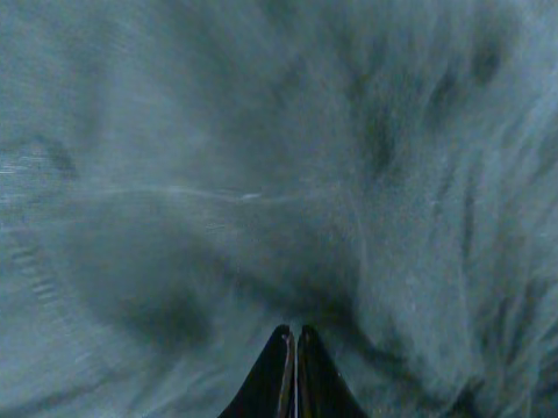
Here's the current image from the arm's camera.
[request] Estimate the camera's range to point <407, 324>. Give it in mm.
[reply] I'd say 142 millimetres.
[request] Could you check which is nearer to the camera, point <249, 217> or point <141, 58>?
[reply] Going with point <141, 58>.
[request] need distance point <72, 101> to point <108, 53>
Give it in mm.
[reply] Roughly 15 millimetres.
